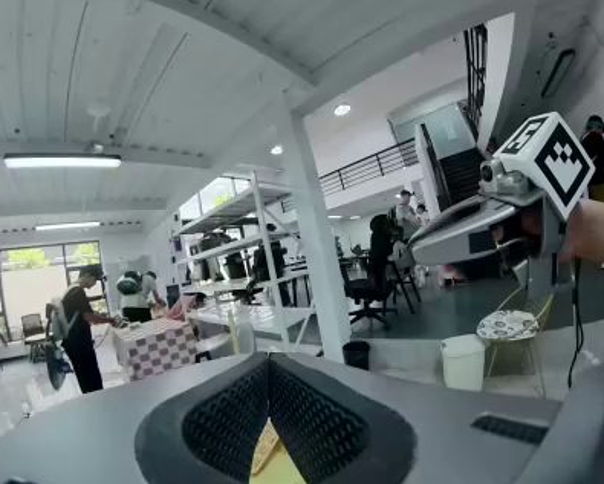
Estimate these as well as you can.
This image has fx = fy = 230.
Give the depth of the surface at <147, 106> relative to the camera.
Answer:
1.7 m.
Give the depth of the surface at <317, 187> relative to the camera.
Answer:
2.3 m.
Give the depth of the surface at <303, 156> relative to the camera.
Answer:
2.2 m.
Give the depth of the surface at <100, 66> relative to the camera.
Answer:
1.1 m.
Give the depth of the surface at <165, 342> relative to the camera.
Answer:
1.7 m.
